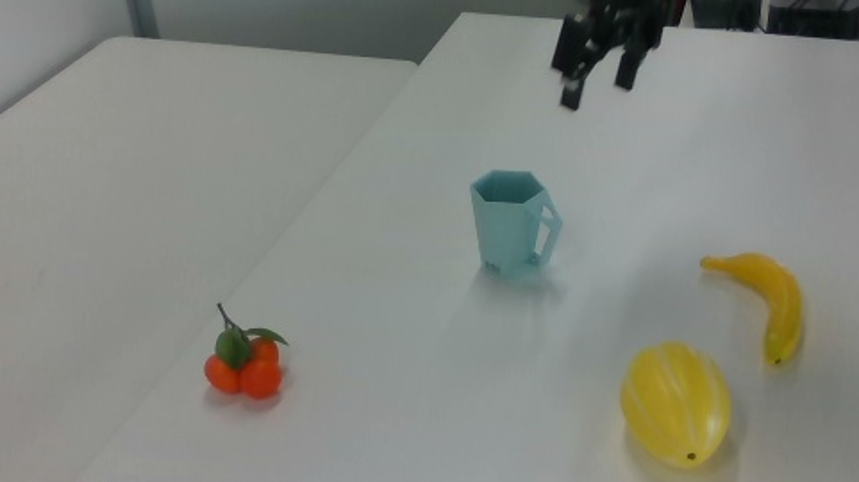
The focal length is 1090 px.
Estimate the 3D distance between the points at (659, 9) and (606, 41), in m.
0.088
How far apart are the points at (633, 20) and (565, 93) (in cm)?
9.9
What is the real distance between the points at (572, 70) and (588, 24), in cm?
4.8
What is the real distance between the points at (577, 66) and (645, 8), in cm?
8.6
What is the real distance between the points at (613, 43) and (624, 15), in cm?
3.0
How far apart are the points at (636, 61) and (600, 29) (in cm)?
9.8
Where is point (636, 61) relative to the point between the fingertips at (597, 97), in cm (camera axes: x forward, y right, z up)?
-0.2, 4.2, 3.8
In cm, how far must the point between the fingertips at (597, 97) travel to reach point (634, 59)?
5.7
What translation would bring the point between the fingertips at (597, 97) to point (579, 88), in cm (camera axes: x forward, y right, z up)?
-5.0, -2.8, -0.1
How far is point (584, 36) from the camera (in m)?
1.073
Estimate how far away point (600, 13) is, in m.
1.082
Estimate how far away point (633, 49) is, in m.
1.169
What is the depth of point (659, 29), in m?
1.160
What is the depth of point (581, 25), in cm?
106.8
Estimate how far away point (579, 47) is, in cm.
107.6
